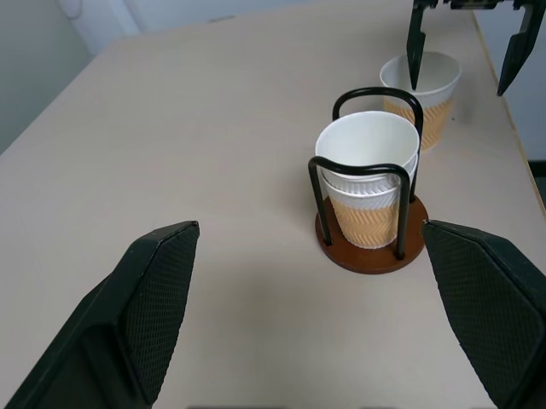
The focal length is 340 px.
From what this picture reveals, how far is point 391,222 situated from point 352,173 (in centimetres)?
6.8

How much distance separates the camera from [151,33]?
31.74 inches

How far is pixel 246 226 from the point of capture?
353mm

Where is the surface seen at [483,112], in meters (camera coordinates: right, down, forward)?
(0.235, -0.105, 0.372)

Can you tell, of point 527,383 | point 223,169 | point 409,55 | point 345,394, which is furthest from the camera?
point 223,169

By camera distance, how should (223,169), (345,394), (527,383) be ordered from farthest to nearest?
(223,169) → (345,394) → (527,383)

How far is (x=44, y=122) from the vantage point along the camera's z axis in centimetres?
63.3

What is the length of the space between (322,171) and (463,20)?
0.433 meters

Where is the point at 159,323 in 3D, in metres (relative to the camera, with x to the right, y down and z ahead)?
(-0.025, 0.026, 0.073)

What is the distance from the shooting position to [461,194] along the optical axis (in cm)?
31.7

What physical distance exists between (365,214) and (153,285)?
19.8 centimetres

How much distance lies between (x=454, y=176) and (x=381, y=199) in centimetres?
14.6

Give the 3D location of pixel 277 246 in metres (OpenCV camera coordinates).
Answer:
(0.004, 0.039, 0.328)

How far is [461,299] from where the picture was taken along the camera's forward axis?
0.083 meters

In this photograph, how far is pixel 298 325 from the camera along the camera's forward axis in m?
0.277

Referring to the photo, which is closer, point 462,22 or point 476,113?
point 476,113

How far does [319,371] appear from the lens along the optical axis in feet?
0.831

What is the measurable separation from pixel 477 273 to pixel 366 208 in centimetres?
16.6

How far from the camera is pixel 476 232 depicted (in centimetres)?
8.4

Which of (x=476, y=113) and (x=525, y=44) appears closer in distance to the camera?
(x=525, y=44)

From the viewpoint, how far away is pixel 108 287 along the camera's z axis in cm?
6.4

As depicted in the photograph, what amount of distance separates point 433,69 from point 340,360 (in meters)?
0.282

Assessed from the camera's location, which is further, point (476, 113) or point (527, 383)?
point (476, 113)
